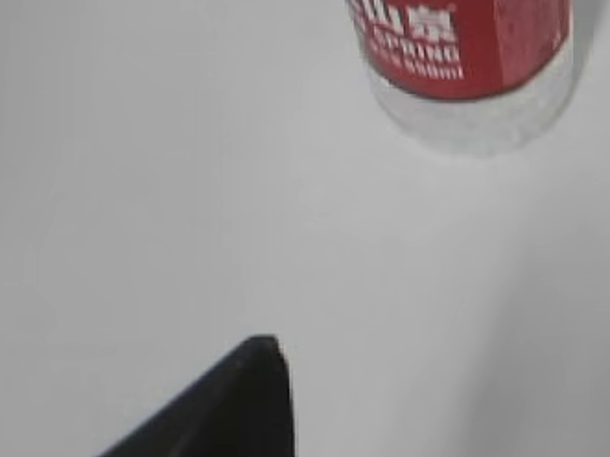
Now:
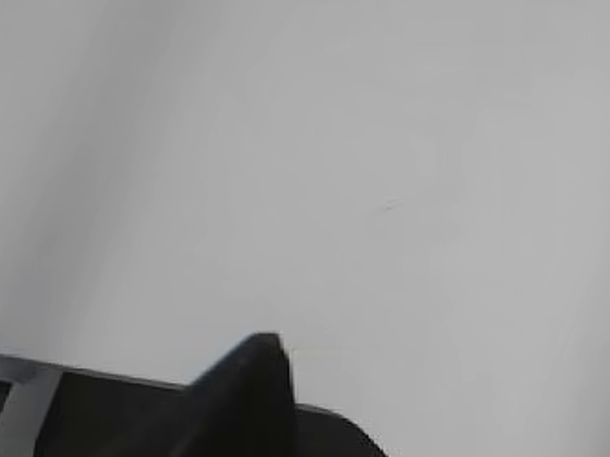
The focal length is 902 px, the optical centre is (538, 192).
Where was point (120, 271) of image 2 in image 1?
out of view
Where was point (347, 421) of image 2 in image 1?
out of view
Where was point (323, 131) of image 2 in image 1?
out of view
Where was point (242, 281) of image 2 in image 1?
out of view
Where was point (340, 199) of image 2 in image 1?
out of view
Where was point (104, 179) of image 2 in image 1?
out of view
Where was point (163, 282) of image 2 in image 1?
out of view
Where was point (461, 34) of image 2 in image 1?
[382, 384]
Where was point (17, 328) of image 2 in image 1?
out of view
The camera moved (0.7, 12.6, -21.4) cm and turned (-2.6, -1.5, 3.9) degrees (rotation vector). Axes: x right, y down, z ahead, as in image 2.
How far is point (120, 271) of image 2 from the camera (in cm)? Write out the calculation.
Same point in image 1: out of view, so can't triangulate
Estimated depth ≈ 43.0 cm
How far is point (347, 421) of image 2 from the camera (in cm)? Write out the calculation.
Same point in image 1: out of view, so can't triangulate
Estimated depth ≈ 39.5 cm
